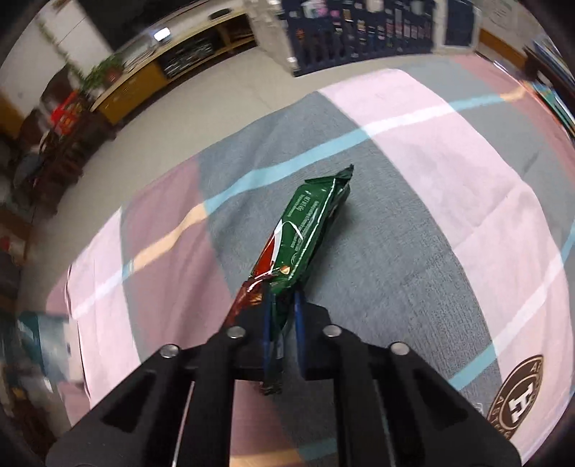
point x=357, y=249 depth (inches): 6
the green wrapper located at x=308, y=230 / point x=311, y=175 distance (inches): 3
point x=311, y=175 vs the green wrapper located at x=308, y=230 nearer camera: green wrapper located at x=308, y=230
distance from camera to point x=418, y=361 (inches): 2
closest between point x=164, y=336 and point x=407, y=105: point x=164, y=336
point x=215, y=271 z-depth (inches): 6
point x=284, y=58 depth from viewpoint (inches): 40
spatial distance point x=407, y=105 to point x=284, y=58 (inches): 49
